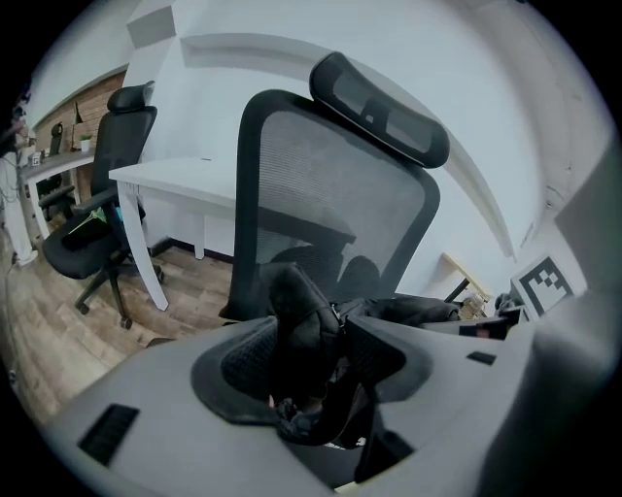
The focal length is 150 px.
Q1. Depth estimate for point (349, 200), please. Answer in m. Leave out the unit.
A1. 0.294

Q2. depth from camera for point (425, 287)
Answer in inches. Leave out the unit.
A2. 54.9

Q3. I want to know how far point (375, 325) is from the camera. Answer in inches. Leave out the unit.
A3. 3.4

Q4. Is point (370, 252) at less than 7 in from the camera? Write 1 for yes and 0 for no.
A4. 0

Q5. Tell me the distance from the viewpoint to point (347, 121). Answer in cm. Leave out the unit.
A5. 23.1

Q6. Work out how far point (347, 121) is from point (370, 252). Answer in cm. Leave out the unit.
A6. 29.2

